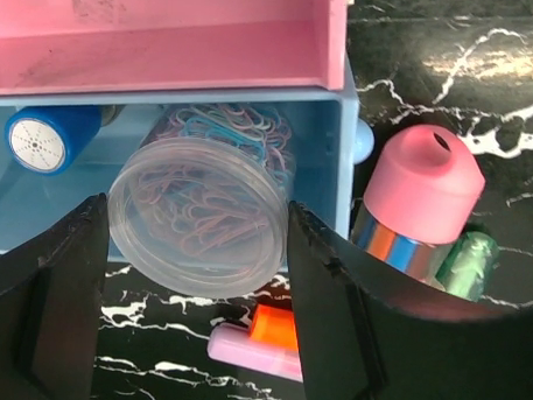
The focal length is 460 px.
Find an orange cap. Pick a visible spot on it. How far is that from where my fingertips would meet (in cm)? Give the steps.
Where the fingertips would meet: pixel (201, 209), depth ~ 14.9 cm
Orange cap: pixel (273, 325), depth ~ 26.8 cm
Ahead = object depth - fingertip depth = 26.8 - 14.9 = 11.9 cm
Right of the fingertips ~ 4.1 cm
Down from the fingertips ~ 8.5 cm
Distance = sqrt(ahead**2 + right**2 + down**2) = sqrt(11.9**2 + 4.1**2 + 8.5**2) = 15.2 cm
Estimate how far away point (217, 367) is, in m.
0.32
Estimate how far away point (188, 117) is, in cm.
15.8
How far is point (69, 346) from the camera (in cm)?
9.2
